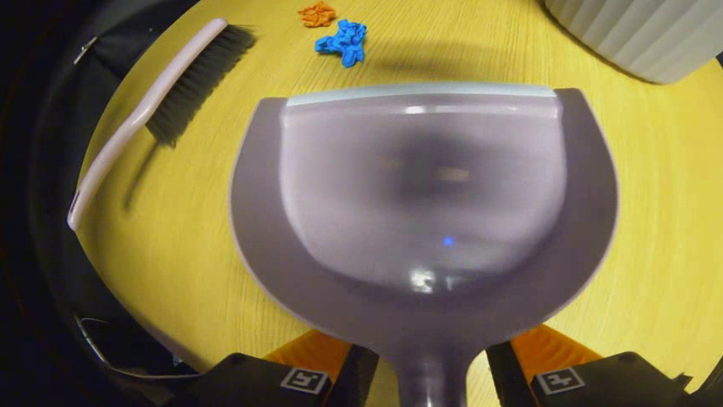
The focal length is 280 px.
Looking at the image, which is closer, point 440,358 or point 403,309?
point 440,358

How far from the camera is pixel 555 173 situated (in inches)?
5.09

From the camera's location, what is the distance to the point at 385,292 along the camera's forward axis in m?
0.144

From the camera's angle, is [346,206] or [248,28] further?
[248,28]

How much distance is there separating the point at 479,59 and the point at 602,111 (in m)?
0.109

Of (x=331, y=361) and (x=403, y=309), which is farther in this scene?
(x=403, y=309)

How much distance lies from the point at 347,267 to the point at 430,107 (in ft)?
0.395

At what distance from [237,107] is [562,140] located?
264 millimetres

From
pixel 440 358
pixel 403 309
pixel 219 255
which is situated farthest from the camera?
pixel 219 255

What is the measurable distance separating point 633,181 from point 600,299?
0.323 ft

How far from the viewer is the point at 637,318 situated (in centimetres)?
9.4

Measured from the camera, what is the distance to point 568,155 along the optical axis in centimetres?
12.6

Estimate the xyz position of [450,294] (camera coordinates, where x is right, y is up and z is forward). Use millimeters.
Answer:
(46, -57, 135)

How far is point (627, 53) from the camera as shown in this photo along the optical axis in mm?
101

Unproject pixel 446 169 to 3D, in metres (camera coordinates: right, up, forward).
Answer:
(0.048, 0.022, 0.149)

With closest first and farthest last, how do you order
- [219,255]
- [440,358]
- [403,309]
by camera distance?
1. [440,358]
2. [403,309]
3. [219,255]

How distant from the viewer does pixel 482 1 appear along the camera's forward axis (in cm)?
18.2

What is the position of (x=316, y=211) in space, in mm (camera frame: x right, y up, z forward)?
(-28, -6, 164)

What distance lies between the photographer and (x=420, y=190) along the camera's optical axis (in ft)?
0.497

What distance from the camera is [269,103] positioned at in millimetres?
165

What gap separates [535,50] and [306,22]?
8.83 inches

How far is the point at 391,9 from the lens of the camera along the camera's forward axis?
20.4 centimetres
